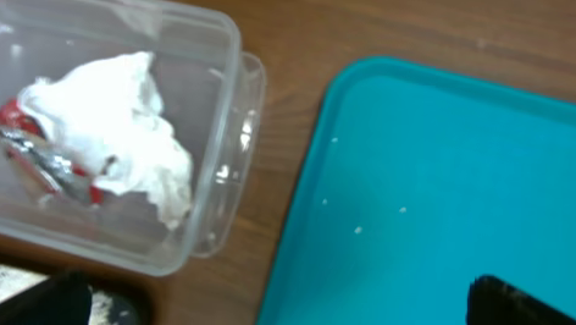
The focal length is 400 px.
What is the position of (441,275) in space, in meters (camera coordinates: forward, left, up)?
(0.343, -0.131, -0.096)

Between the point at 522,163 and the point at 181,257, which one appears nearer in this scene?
the point at 181,257

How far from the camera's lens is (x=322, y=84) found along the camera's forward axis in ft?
1.195

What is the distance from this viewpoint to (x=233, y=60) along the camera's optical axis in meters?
0.268

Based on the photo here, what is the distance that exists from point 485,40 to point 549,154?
0.371ft

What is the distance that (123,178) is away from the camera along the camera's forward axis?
1.120ft

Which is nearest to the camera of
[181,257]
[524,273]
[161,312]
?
[181,257]

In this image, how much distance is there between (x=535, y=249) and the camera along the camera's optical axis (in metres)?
0.338

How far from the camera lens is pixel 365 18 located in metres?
0.364

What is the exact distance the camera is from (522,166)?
34.2 cm

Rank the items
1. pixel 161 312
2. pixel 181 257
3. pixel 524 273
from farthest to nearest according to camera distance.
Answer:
pixel 161 312, pixel 524 273, pixel 181 257

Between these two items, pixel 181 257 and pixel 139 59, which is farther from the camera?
pixel 139 59

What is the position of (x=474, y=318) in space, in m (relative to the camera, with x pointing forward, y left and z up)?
(0.096, -0.044, -0.037)

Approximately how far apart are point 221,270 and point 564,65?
1.163 feet

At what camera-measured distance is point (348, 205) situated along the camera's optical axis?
0.353 meters

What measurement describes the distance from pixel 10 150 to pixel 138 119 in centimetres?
11.0

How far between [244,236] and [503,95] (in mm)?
256

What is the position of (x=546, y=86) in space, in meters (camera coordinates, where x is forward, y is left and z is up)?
(0.346, -0.226, 0.067)

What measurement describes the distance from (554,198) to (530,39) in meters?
0.140

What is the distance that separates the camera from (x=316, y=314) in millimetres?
351

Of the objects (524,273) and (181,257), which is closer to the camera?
(181,257)

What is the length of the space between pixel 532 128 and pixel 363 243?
0.176 metres

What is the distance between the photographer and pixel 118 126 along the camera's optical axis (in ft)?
1.113
